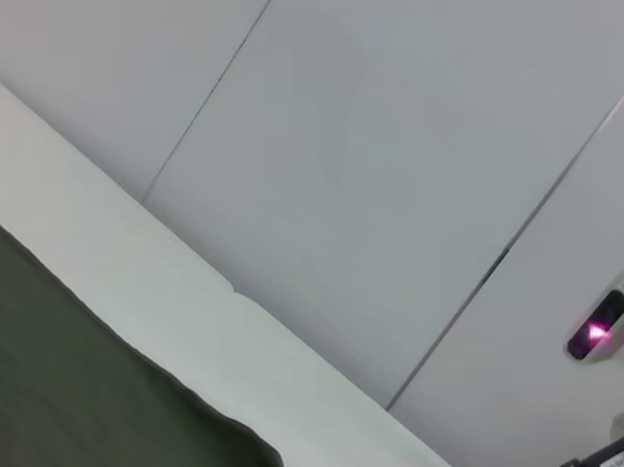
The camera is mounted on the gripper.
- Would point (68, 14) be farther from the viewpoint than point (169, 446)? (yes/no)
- Yes
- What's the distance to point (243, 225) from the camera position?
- 104.7 centimetres
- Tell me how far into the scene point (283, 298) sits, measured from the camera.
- 102.2 centimetres
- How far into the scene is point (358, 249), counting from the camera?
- 99.8 centimetres
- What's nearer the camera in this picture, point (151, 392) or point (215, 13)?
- Point (151, 392)
